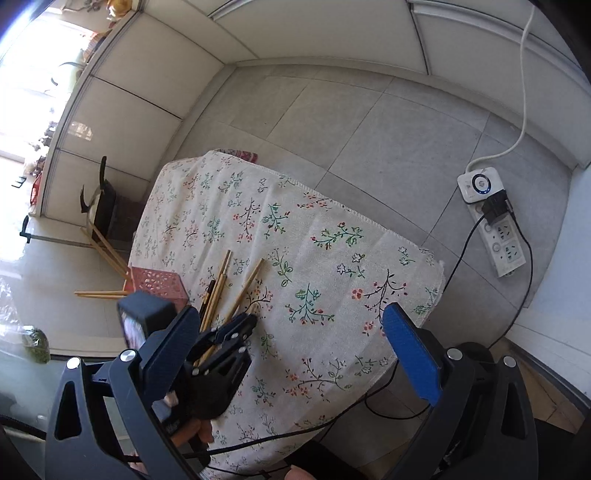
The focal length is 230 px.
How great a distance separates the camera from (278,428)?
8.42 inches

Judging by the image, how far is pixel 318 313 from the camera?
221mm

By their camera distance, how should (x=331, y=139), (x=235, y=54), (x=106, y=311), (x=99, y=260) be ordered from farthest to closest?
(x=99, y=260) > (x=235, y=54) > (x=106, y=311) > (x=331, y=139)

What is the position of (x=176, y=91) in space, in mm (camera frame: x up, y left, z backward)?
(815, 615, -890)

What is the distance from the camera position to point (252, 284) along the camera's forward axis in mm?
280

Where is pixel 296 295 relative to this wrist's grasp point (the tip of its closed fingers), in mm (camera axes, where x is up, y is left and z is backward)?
(-19, -4, -111)

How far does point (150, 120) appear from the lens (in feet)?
2.962

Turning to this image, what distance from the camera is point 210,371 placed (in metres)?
0.174

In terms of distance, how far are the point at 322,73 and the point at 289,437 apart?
95.5cm

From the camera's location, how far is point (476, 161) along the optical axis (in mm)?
341

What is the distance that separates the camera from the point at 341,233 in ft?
0.734

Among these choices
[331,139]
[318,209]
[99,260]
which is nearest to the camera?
[318,209]

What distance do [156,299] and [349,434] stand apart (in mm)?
535

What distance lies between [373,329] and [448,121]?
0.518m

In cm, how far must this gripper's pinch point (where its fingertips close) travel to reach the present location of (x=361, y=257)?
10.4

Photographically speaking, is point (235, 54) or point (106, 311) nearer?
point (106, 311)

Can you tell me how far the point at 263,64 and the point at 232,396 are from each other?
1.204 meters

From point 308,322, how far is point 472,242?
0.364m

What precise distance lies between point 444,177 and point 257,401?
0.526m

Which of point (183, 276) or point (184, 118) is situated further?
point (184, 118)

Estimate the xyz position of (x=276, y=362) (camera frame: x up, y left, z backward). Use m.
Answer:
(-0.136, 0.017, -0.238)

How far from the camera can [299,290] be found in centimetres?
24.0

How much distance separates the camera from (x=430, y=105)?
416 mm

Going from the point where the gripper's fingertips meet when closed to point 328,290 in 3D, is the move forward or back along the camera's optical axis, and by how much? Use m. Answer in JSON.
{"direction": "forward", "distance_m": 0.091}

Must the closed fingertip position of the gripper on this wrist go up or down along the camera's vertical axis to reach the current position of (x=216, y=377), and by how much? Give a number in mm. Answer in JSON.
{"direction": "down", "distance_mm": 79}

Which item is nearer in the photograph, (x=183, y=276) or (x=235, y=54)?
(x=183, y=276)

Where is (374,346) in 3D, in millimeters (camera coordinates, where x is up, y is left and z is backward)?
(-93, -75, -183)
